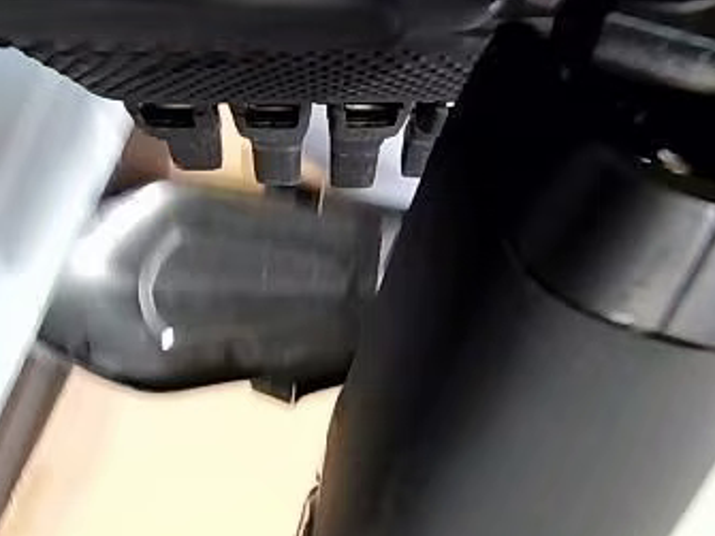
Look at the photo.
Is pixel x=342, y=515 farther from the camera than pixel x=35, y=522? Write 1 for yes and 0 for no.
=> 0
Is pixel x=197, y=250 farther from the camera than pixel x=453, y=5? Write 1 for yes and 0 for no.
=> 1
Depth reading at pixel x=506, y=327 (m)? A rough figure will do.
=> Pixel x=506, y=327 sits about 0.05 m away.
